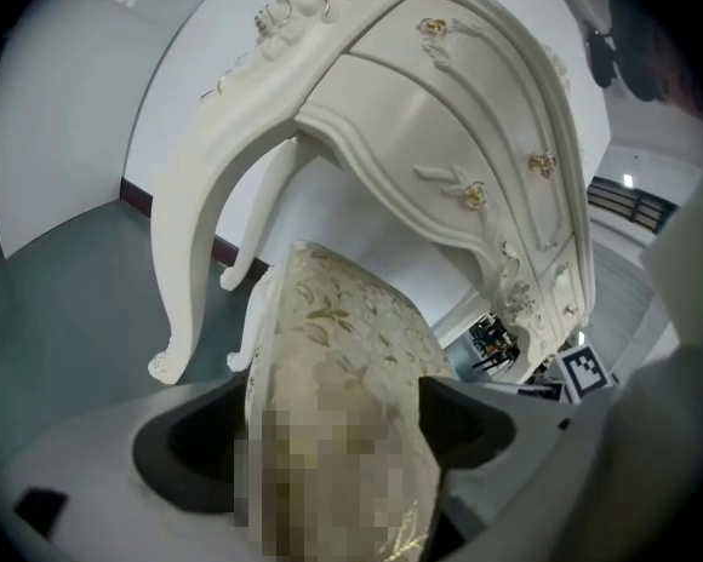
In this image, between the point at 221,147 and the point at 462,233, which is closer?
the point at 221,147

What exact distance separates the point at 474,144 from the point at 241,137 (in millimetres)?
188

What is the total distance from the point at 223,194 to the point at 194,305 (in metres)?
0.159

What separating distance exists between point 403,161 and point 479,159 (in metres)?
0.074

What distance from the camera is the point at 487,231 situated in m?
0.170

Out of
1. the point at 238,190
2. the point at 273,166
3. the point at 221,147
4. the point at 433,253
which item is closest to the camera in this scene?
the point at 221,147

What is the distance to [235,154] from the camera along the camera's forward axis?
4.58 inches

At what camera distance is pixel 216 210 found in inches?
5.94

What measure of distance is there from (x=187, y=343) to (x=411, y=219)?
381mm

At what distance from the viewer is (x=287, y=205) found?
22.95 inches

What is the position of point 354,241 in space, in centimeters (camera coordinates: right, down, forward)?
(1.2, -14.6, 66.7)

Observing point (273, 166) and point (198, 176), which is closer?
point (198, 176)

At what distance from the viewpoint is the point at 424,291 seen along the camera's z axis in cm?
80.2

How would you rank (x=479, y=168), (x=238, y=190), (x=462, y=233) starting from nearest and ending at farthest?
(x=479, y=168)
(x=462, y=233)
(x=238, y=190)

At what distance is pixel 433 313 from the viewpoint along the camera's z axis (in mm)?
878

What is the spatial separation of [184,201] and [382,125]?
177 mm

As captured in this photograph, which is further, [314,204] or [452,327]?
[452,327]

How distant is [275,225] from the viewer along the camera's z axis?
0.617 m

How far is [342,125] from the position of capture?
0.115 metres

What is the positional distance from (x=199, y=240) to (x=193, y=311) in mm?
117

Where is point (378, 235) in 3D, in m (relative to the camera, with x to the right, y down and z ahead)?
(0.100, -0.166, 0.657)

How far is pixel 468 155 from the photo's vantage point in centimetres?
12.4

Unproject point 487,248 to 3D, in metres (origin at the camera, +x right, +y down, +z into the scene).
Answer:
(0.158, -0.039, 0.186)
